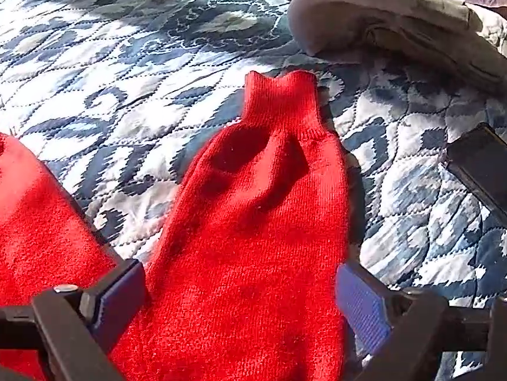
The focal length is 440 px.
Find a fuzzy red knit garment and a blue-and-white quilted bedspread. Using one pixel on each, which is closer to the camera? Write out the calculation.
Fuzzy red knit garment: pixel (241, 312), depth ≈ 23.7 cm
Blue-and-white quilted bedspread: pixel (64, 5), depth ≈ 50.7 cm
Comparison: 23.7 < 50.7
Answer: fuzzy red knit garment
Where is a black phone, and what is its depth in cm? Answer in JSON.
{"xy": [503, 181], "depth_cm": 31.7}
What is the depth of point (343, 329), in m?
0.234
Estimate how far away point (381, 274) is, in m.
0.265
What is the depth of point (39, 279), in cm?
24.2
